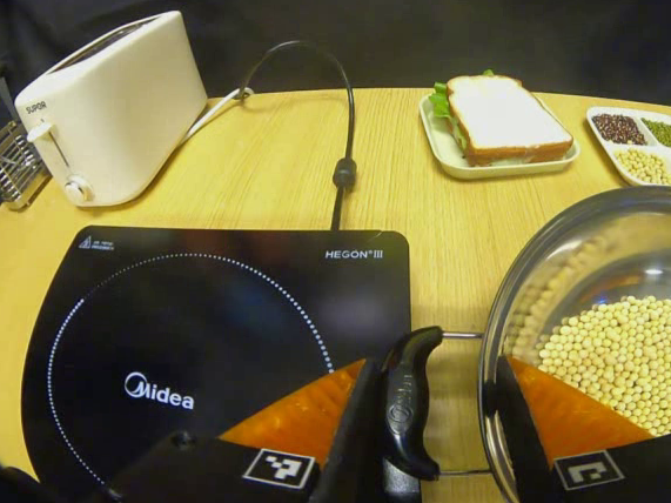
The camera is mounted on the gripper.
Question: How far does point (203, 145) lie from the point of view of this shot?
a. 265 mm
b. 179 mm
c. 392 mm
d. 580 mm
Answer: c. 392 mm

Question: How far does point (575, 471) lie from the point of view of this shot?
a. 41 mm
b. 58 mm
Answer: b. 58 mm

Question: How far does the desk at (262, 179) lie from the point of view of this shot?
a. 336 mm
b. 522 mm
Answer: a. 336 mm

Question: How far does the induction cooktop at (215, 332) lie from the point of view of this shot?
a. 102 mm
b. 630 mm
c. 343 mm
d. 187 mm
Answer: d. 187 mm

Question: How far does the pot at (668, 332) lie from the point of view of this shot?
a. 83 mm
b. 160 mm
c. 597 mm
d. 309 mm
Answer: b. 160 mm

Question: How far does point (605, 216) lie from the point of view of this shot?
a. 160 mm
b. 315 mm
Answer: a. 160 mm

